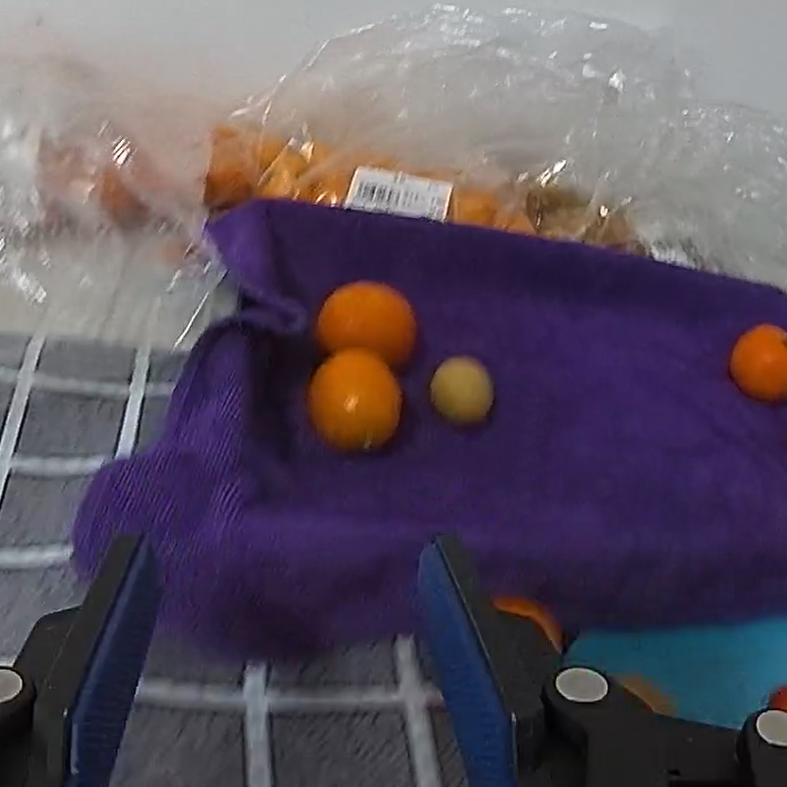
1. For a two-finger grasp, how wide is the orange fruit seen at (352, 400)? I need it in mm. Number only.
32
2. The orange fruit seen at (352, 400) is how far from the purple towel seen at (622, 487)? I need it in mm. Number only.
114
